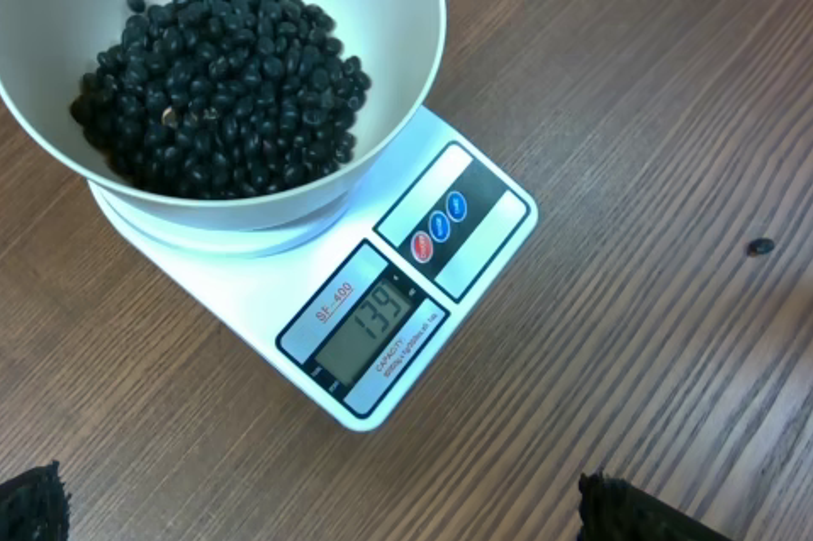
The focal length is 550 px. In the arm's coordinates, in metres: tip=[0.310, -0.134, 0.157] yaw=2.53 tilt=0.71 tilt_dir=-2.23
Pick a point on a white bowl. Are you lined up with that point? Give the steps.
White bowl: pixel (46, 36)
Where the gripper would land if lowered straight down: (318, 469)
Offset right in the picture ≈ -0.114 m
Offset up in the picture ≈ 0.169 m
Picture right, in the arm's axes = (cos(yaw), sin(yaw)) = (cos(2.53), sin(2.53)) = (-0.819, 0.574)
Picture up, in the arm's axes = (-sin(yaw), cos(yaw)) = (-0.574, -0.819)
Move = offset right × picture right + offset up × picture up = -0.114 × (-0.819, 0.574) + 0.169 × (-0.574, -0.819) = (-0.004, -0.204) m
Target = tip + move = (0.310, -0.134) + (-0.004, -0.204) = (0.306, -0.338) m
Distance to move = √((-0.004)² + (-0.204)²) = 0.204 m
Lined up (within 0.02 m)? 0.204 ≥ 0.02, so no
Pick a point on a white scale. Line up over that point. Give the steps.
White scale: pixel (347, 289)
Where the gripper would land if lowered straight down: (318, 469)
Offset right in the picture ≈ 0.012 m
Offset up in the picture ≈ 0.083 m
Picture right, in the arm's axes = (cos(yaw), sin(yaw)) = (cos(2.53), sin(2.53)) = (-0.819, 0.574)
Picture up, in the arm's axes = (-sin(yaw), cos(yaw)) = (-0.574, -0.819)
Move = offset right × picture right + offset up × picture up = 0.012 × (-0.819, 0.574) + 0.083 × (-0.574, -0.819) = (-0.057, -0.061) m
Target = tip + move = (0.310, -0.134) + (-0.057, -0.061) = (0.253, -0.195) m
Distance to move = √((-0.057)² + (-0.061)²) = 0.083 m
Lined up before moving (within 0.02 m)? 0.083 ≥ 0.02, so no
